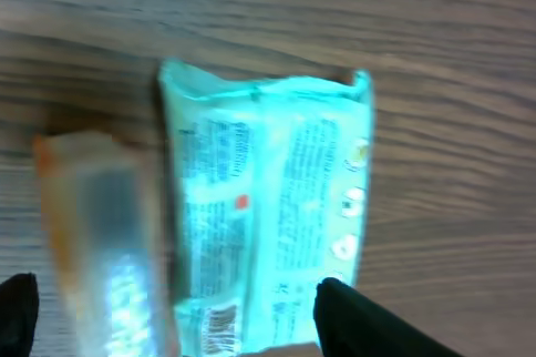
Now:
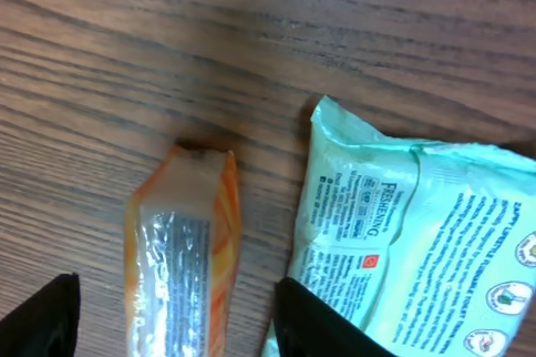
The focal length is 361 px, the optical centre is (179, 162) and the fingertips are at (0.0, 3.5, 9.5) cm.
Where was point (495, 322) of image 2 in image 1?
[344, 226]
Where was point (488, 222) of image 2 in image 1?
[319, 141]
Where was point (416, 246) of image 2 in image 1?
[273, 177]
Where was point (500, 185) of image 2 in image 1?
[321, 108]
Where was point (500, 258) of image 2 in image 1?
[335, 171]
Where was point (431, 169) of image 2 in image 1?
[269, 105]
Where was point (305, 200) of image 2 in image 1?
[172, 159]
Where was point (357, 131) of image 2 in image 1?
[202, 82]
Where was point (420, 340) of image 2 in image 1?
[295, 261]
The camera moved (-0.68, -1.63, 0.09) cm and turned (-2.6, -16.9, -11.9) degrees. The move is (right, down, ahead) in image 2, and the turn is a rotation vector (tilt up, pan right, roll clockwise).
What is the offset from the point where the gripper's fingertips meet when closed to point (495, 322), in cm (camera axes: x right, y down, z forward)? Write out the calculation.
Same point in image 1: (344, 226)
Lens distortion: small
Without the rotation = (344, 226) rotated by (2.6, 16.9, 11.9) degrees = (474, 272)
Shift in y = 272 - 322 = -50 px
Pixels from centre = 272 - 162 = 110 px
Depth = (focal length × move down - pixels from centre × move ahead) / shift = (361 × (-1.63) - 110 × 0.09) / (-50) = (-588.43 - 9.9) / (-50) = -598.33 / (-50) = 12.0 cm
Right of the camera = (x - centre x) × depth / focal length = (495 - 179) × 12.0 / 361 = 10.5 cm
Down from the camera = (y - centre y) × depth / focal length = (322 - 162) × 12.0 / 361 = 5.3 cm
From the fingertips = (right, down, depth) - fingertips = (10.5, 5.3, 12.0) - (0.0, 3.5, 9.5) = (10.5, 1.8, 2.5) cm
Between the fingers? no
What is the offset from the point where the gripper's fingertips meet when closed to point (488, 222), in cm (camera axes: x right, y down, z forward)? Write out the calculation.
Same point in image 1: (319, 141)
Lens distortion: small
Without the rotation = (319, 141) rotated by (2.6, 16.9, 11.9) degrees = (465, 166)
Shift in y = 166 - 222 = -56 px
Pixels from centre = 166 - 162 = 4 px
Depth = (focal length × move down - pixels from centre × move ahead) / shift = (361 × (-1.63) - 4 × 0.09) / (-56) = (-588.43 - 0.36) / (-56) = -588.79 / (-56) = 10.5 cm
Right of the camera = (x - centre x) × depth / focal length = (488 - 179) × 10.5 / 361 = 9.0 cm
Down from the camera = (y - centre y) × depth / focal length = (222 - 162) × 10.5 / 361 = 1.7 cm
From the fingertips = (right, down, depth) - fingertips = (9.0, 1.7, 10.5) - (0.0, 3.5, 9.5) = (9.0, -1.8, 1.0) cm
Between the fingers? no
